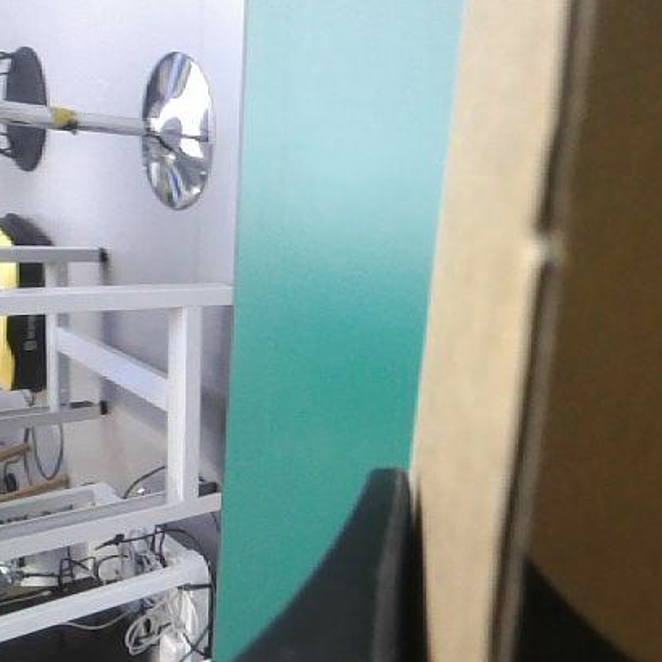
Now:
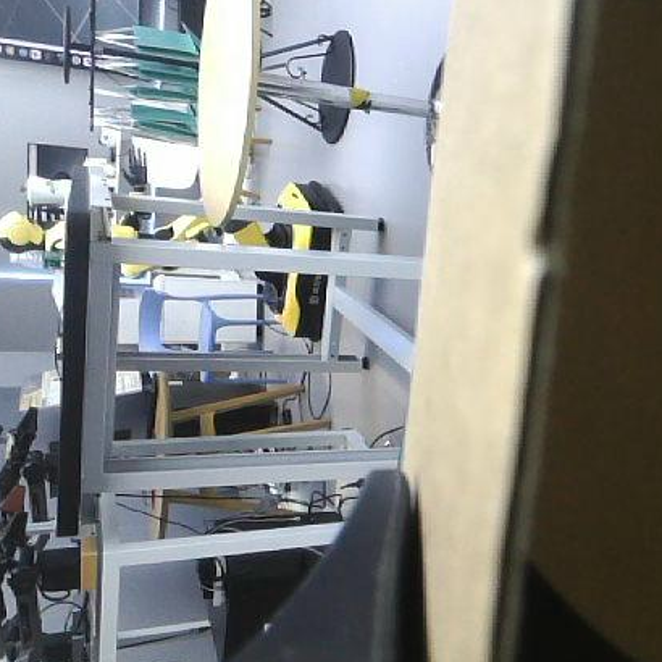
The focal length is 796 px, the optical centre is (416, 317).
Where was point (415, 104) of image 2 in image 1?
[127, 122]
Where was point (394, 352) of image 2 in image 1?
[142, 391]
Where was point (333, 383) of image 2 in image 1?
[66, 435]
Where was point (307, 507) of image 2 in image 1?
[56, 579]
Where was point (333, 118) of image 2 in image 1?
[26, 143]
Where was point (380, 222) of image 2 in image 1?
[101, 251]
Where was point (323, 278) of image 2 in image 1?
[40, 319]
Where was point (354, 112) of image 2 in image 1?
[54, 133]
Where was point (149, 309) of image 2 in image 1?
out of view
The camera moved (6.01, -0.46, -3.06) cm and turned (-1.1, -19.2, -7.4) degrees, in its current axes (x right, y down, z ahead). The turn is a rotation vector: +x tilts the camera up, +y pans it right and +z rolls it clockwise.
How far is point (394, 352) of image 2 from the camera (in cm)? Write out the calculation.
In image 1: (142, 391)
Lens distortion: small
Corrected for the turn = (142, 391) rotated by (1.1, 19.2, 7.4) degrees = (413, 355)
Parallax in x = 413 − 394 = 19 px
Pixels from centre = 413 − 416 = -3 px
Depth = (focal length × move right − pixels from centre × move ahead) / parallax = (796 × 6.01 − (-3) × (-3.06)) / 19 = (4783.96 − 9.18) / 19 = 4774.78 / 19 = 251.3 cm
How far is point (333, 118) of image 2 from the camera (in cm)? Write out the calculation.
In image 1: (26, 143)
Lens distortion: small
Corrected for the turn = (26, 143) rotated by (1.1, 19.2, 7.4) degrees = (341, 115)
Parallax in x = 341 − 333 = 8 px, too small to triangulate
Estimated depth ≈ 362.2 cm
